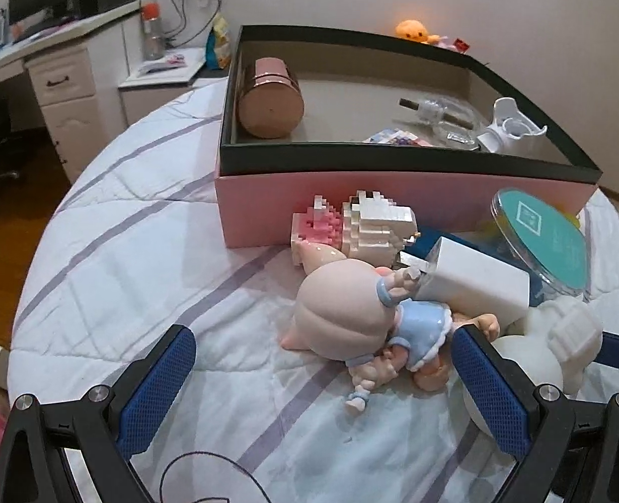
What's the z-distance of pixel [405, 95] from the camera? No need to be exact. 288 millimeters.
How far off is pixel [110, 228] from whoever took this picture? No need to be exact. 147 millimeters.
How far back from the lens is pixel [68, 277]? No need to be exact. 125 millimeters.
From where this photo was taken, how far away is pixel [73, 244]? No need to be exact. 137 millimeters.
Give an estimate of the distance between pixel [110, 228] and pixel [260, 379]. No need to be exact. 115 millimeters.
